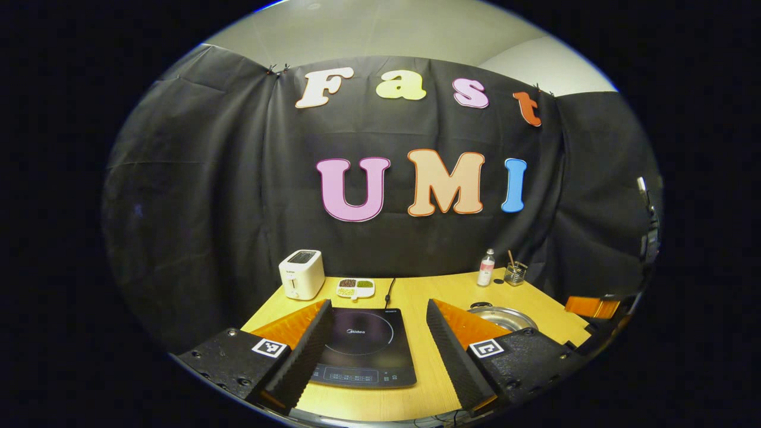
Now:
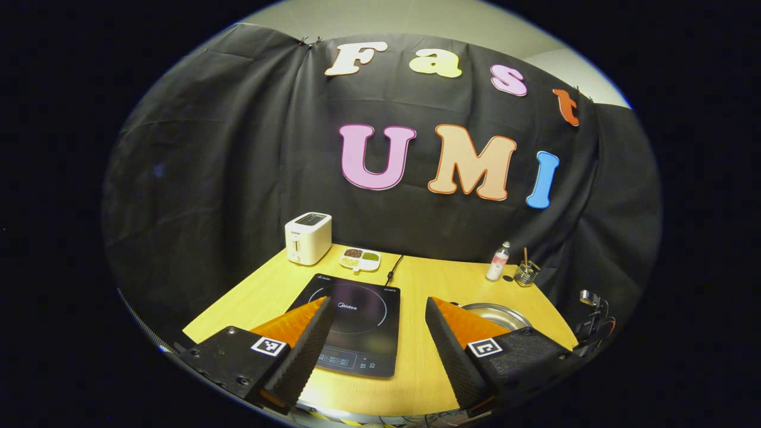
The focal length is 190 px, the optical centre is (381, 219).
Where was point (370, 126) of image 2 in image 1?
[346, 159]
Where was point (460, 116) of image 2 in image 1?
[429, 138]
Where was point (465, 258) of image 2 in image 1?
[454, 270]
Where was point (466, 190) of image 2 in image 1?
[444, 209]
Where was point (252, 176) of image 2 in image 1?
[238, 218]
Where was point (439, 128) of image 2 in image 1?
[410, 154]
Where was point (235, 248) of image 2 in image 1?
[232, 290]
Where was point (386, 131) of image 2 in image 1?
[362, 163]
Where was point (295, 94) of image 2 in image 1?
[268, 130]
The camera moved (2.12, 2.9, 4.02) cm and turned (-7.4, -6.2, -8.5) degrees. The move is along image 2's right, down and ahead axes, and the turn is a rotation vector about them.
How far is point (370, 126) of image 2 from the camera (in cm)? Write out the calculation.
Same point in image 1: (346, 159)
Lens distortion: too large to triangulate
Depth by eye: about 66.2 cm
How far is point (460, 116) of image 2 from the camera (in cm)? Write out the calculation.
Same point in image 1: (429, 138)
Lens distortion: too large to triangulate
Depth by eye: about 59.2 cm
